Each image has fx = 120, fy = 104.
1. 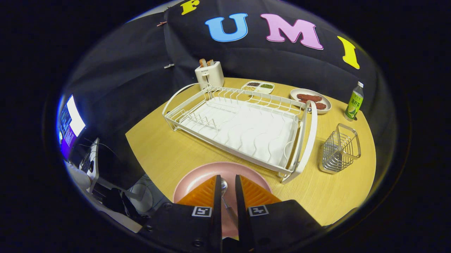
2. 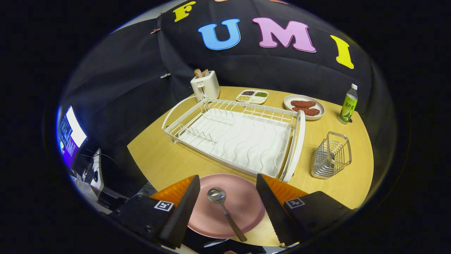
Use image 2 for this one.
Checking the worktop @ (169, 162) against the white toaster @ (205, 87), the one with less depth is the worktop.
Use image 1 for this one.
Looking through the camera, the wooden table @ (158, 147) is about 0.334 m away.
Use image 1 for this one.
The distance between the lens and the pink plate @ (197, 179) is 0.213 m.
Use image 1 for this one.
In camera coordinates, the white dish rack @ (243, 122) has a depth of 0.346 m.
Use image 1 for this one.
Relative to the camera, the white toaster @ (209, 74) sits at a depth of 0.468 m.
